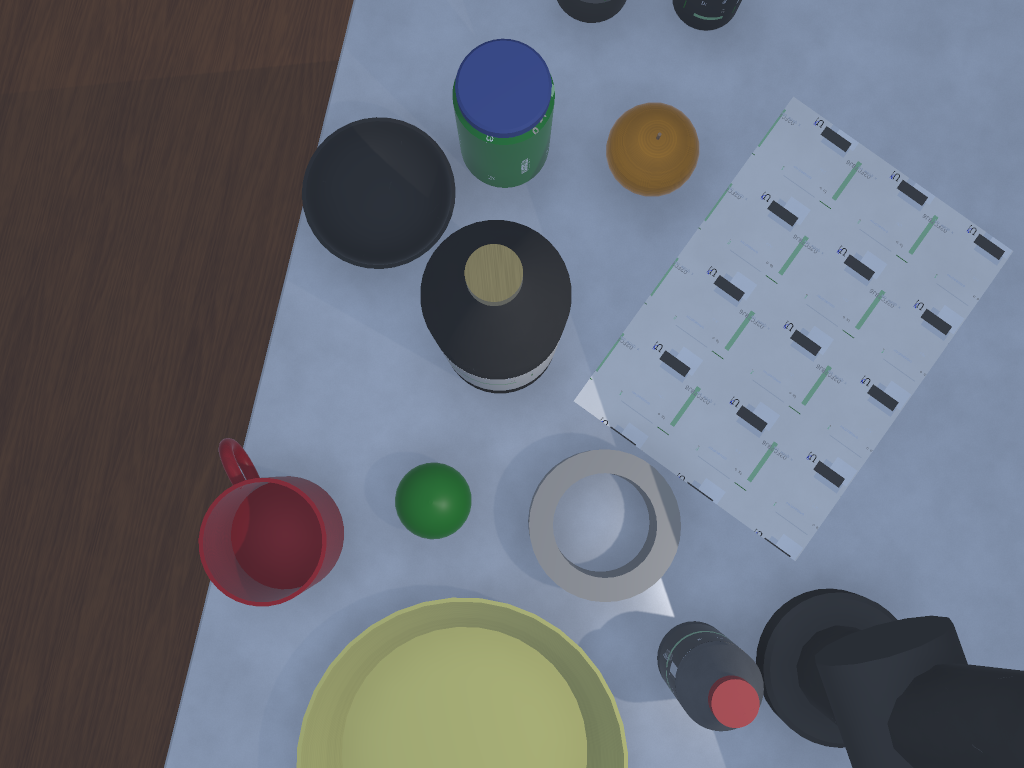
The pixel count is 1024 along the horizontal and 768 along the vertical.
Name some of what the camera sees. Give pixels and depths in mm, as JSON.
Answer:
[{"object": "bowl", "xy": [378, 193], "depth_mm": 910}]

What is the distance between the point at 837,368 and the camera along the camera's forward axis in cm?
90.5

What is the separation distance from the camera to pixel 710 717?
0.754 metres

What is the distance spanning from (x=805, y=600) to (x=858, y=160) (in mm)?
344

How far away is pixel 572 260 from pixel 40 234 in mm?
1169

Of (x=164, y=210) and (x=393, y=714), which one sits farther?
(x=164, y=210)

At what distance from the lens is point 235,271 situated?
177.8 cm

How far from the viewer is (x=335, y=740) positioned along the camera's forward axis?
0.875m

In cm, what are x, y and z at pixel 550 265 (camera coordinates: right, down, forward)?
(2.2, -6.7, 65.7)

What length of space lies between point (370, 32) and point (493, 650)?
49.2 centimetres

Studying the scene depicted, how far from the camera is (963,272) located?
910mm

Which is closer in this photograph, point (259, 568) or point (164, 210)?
point (259, 568)

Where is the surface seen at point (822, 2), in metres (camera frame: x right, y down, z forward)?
(0.246, -0.303, 0.924)

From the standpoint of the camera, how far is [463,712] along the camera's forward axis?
88.4 cm

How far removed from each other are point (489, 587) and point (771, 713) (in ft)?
0.771

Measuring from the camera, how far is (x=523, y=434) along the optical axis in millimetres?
902

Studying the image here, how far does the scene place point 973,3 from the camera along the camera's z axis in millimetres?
924
